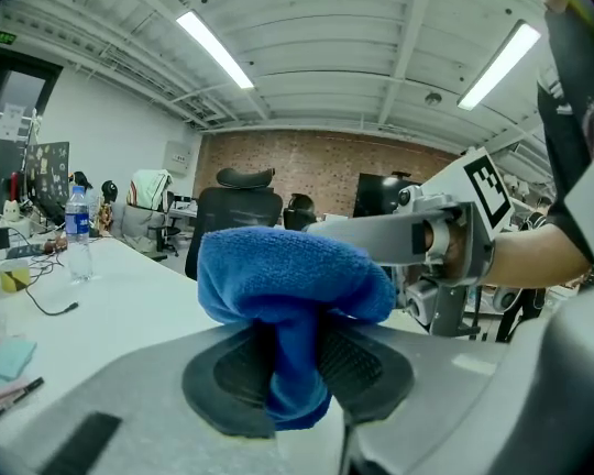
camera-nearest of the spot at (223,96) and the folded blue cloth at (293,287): the folded blue cloth at (293,287)
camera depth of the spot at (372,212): 2.2 meters
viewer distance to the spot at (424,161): 2.3 meters
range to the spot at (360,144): 2.5 meters
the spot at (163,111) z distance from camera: 2.1 meters
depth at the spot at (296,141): 2.7 meters
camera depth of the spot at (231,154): 3.0 meters
